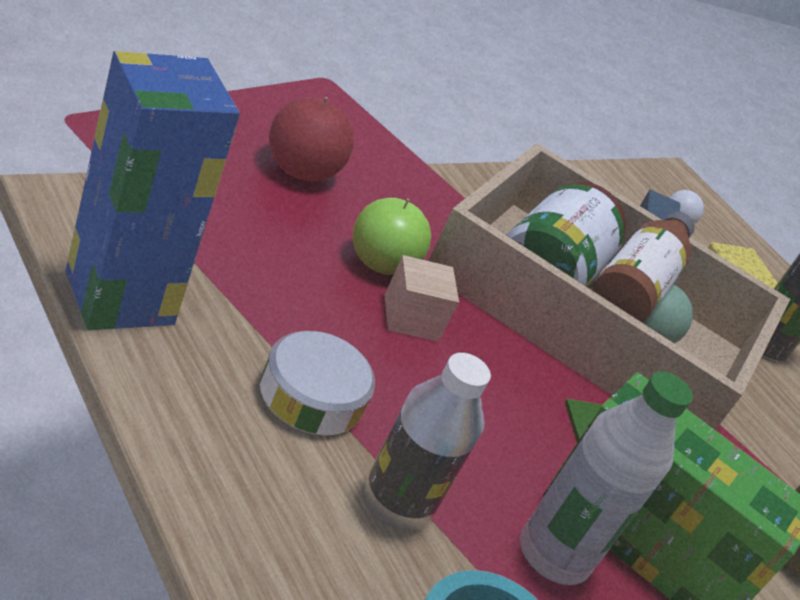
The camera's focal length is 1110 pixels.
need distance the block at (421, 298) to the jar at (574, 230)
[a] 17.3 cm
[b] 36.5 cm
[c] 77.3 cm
[a]
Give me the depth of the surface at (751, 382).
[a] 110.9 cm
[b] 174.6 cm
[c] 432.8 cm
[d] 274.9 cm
[a]
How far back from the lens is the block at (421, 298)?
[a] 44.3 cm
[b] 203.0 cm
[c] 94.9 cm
[c]
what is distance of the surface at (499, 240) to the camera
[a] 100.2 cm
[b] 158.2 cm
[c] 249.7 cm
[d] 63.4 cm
[a]
